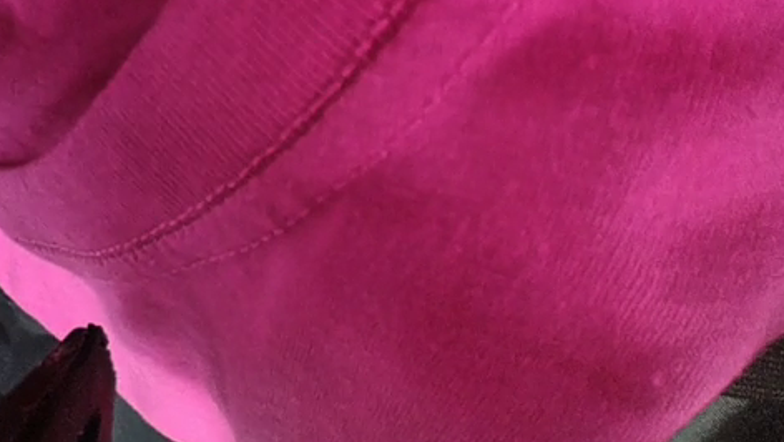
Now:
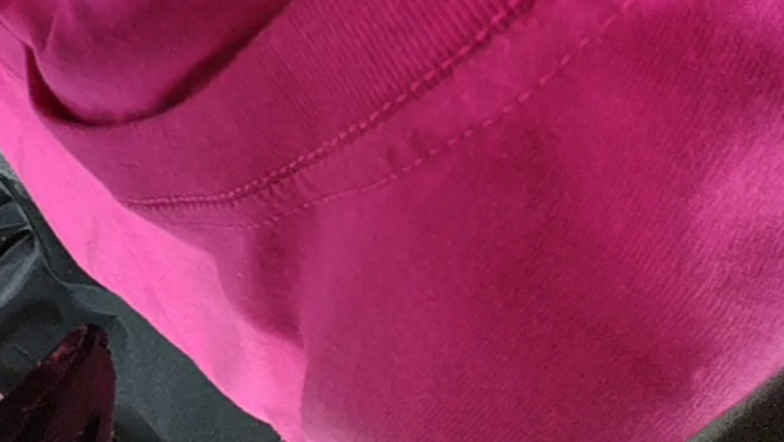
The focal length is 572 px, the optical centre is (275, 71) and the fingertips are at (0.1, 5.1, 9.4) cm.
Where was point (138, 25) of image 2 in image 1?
out of view
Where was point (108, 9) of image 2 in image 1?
out of view
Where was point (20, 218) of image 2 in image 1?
out of view
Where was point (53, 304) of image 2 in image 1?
[1, 324]
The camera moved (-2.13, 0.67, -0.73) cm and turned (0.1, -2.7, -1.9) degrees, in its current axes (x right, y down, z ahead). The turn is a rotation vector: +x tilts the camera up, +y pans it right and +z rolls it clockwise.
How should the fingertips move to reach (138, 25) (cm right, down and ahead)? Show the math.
In image 1: out of view, so can't triangulate
Estimated depth ≈ 10.3 cm
Right of the camera = (x - centre x) × depth / focal length = (138 - 275) × 10.3 / 572 = -2.5 cm
Down from the camera = (y - centre y) × depth / focal length = (25 - 71) × 10.3 / 572 = -0.8 cm
From the fingertips = (right, down, depth) - fingertips = (-2.5, -0.8, 10.3) - (0.1, 5.1, 9.4) = (-2.6, -5.9, 0.9) cm
Would the fingertips close on that exact spot? no
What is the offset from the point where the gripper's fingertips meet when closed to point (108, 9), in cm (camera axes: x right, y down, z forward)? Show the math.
In image 1: out of view, so can't triangulate
Estimated depth ≈ 10.6 cm
Right of the camera = (x - centre x) × depth / focal length = (108 - 275) × 10.6 / 572 = -3.1 cm
Down from the camera = (y - centre y) × depth / focal length = (9 - 71) × 10.6 / 572 = -1.1 cm
From the fingertips = (right, down, depth) - fingertips = (-3.1, -1.1, 10.6) - (0.1, 5.1, 9.4) = (-3.2, -6.2, 1.2) cm
Would the fingertips close on that exact spot? no
